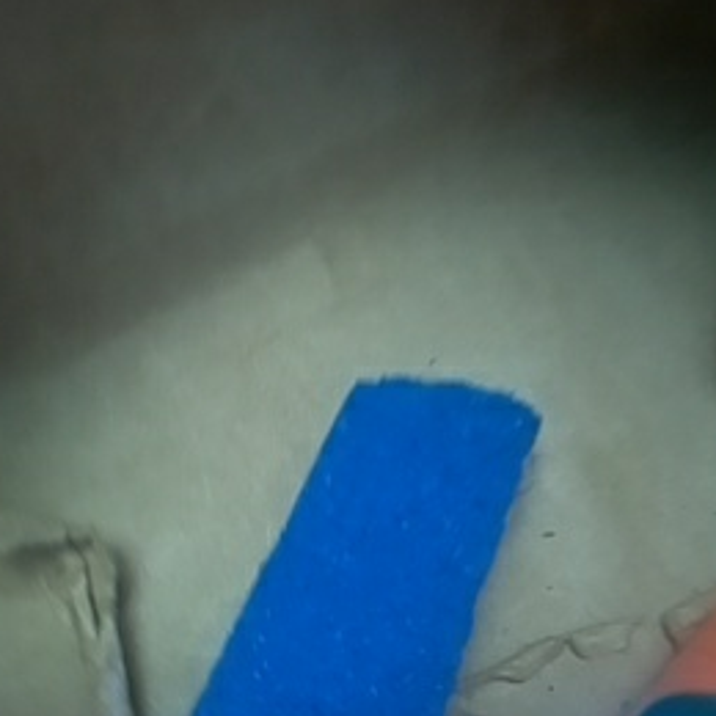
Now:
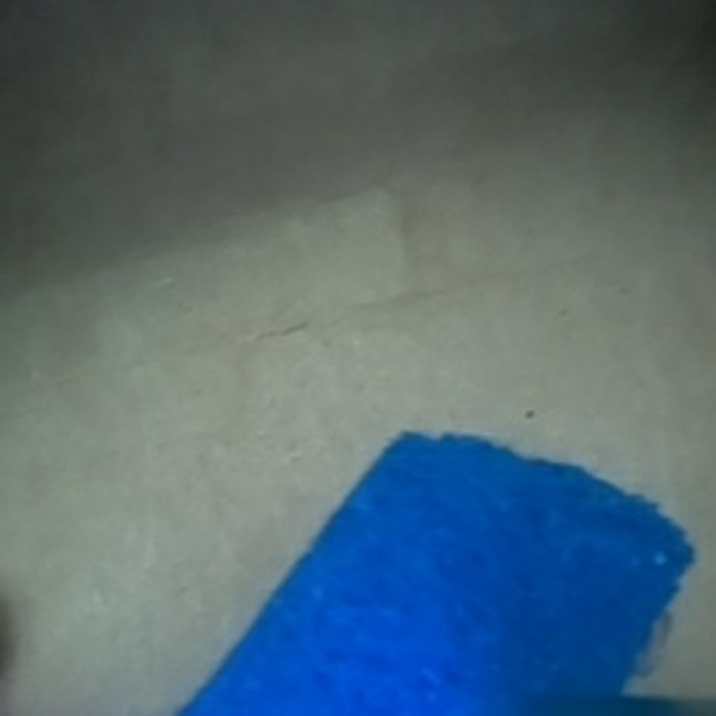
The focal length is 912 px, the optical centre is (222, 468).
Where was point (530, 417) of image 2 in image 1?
[431, 364]
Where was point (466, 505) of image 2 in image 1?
[400, 415]
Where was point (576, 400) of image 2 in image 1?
[458, 347]
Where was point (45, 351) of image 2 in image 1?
[111, 386]
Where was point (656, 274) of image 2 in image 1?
[492, 258]
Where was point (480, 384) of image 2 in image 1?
[396, 349]
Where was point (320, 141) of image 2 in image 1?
[263, 217]
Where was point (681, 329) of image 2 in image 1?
[514, 289]
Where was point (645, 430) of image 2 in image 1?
[505, 357]
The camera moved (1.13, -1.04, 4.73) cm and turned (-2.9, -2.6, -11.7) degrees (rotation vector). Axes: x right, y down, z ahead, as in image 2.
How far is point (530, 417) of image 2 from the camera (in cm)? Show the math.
Same point in image 1: (431, 364)
Lens distortion: small
Without the rotation = (431, 364) rotated by (2.9, 2.6, 11.7) degrees = (498, 365)
Disparity in y = 365 - 417 = -52 px
Pixels from centre = 365 - 468 = -103 px
Depth = (focal length * move down - pixels from centre * move ahead) / disparity = (912 * (-1.04) - (-103) * 4.73) / (-52) = (-948.48 - (-487.19)) / (-52) = -461.29 / (-52) = 8.9 cm
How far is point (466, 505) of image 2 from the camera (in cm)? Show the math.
Same point in image 1: (400, 415)
Lens distortion: small
Without the rotation = (400, 415) rotated by (2.9, 2.6, 11.7) degrees = (456, 410)
Disparity in y = 410 - 505 = -95 px
Pixels from centre = 410 - 468 = -58 px
Depth = (focal length * move down - pixels from centre * move ahead) / disparity = (912 * (-1.04) - (-58) * 4.73) / (-95) = (-948.48 - (-274.34)) / (-95) = -674.14 / (-95) = 7.1 cm
